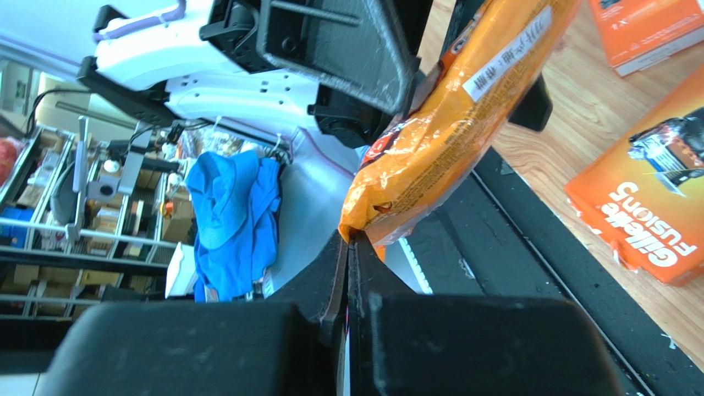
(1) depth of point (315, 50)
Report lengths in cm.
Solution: It's roughly 15.1 cm from the lens.
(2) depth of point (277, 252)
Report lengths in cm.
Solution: It's roughly 75.1 cm from the lens.
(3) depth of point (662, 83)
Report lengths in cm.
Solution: It's roughly 28.2 cm from the lens.
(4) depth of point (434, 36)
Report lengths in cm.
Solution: It's roughly 51.6 cm from the lens.
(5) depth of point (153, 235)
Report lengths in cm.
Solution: It's roughly 406.0 cm from the lens.
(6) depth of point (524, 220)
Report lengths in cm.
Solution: It's roughly 36.2 cm from the lens.
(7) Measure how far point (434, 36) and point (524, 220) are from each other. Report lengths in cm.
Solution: Around 30.5 cm, point to point.
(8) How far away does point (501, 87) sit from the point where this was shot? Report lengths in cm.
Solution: 12.7 cm from the camera.
